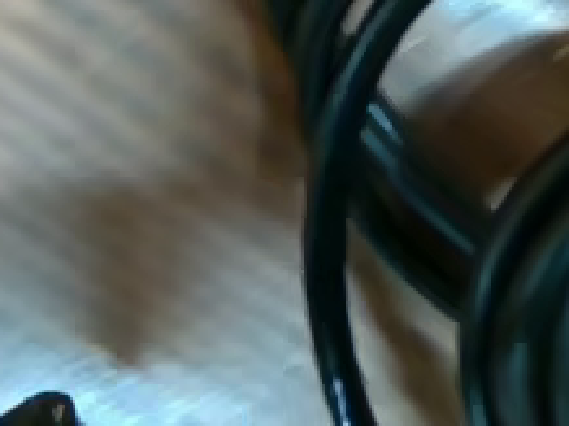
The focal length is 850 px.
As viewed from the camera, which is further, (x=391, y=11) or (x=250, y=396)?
(x=250, y=396)

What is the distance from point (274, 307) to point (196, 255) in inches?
0.48

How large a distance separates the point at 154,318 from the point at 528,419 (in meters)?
0.049

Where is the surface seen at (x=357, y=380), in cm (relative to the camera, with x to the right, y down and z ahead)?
(1.0, 2.2, 11.2)

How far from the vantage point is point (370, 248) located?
0.111 metres

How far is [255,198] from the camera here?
10.9 cm

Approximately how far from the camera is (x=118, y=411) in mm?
119

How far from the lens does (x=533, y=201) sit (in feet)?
0.311

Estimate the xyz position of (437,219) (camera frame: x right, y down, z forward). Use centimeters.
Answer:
(2.0, 0.1, 10.5)

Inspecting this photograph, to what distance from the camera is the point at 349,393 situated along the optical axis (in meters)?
0.112

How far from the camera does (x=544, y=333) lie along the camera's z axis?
3.76 inches

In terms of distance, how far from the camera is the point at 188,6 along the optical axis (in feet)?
0.335

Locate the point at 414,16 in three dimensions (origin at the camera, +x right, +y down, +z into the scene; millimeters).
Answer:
(15, -23, 97)

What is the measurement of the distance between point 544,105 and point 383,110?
2.1 cm

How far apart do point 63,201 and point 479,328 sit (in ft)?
0.175

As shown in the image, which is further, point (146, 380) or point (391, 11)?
point (146, 380)

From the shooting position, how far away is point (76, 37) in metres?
0.104

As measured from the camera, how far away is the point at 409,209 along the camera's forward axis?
0.346 feet

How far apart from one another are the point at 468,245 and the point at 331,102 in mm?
25

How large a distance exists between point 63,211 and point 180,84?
0.072 feet
